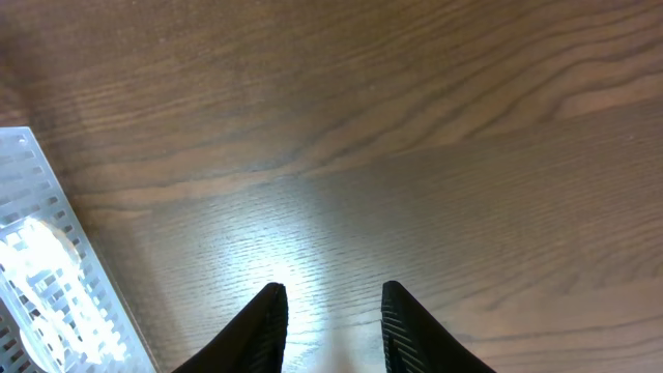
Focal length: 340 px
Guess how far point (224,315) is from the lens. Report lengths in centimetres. 33.6
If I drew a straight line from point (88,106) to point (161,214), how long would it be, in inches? 4.2
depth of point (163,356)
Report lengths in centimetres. 35.1
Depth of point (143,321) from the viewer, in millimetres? 338
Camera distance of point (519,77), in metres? 0.273
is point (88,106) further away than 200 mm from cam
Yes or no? yes
